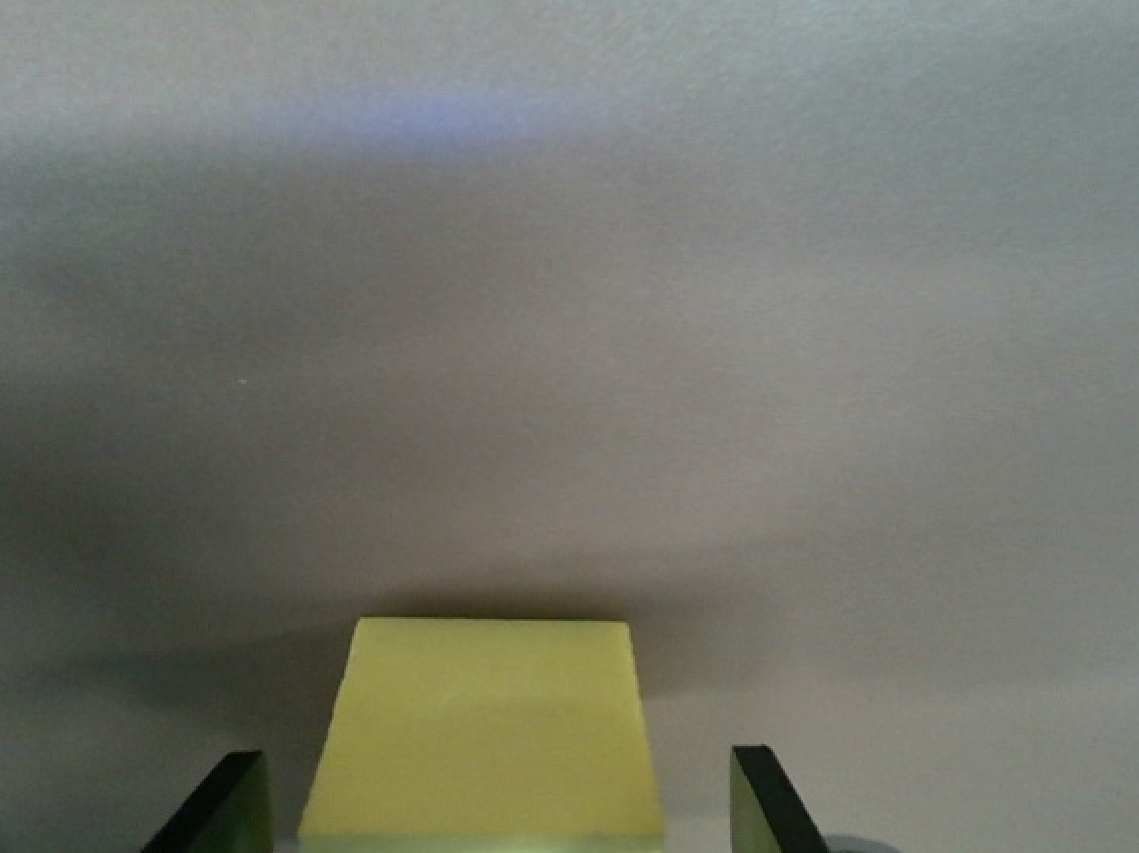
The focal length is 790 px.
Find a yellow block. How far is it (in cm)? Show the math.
Position in the image: (484, 815)
Edge pixels: (312, 787), (654, 787)
Size in the image = 654 − 312 = 342 px
True size ≈ 5.8 cm
Distance = focal length × true size / size in the image = 790 × 5.8 / 342 = 13.4 cm
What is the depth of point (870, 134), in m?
0.138
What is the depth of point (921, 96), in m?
0.135
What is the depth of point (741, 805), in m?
0.140
